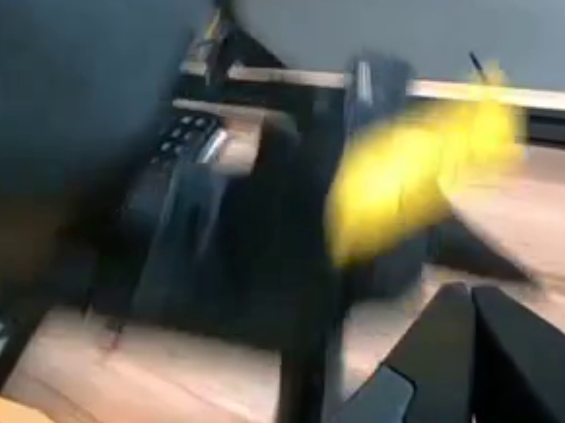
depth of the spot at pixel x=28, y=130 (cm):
12.8
